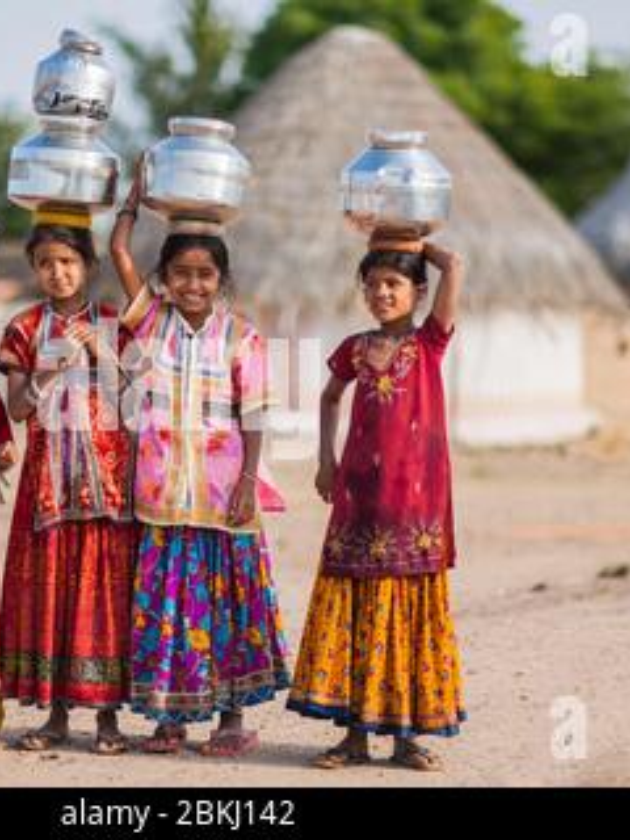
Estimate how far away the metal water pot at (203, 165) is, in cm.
475.8
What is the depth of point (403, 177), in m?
4.766
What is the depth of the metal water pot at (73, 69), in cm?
494.9
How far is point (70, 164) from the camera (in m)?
4.879
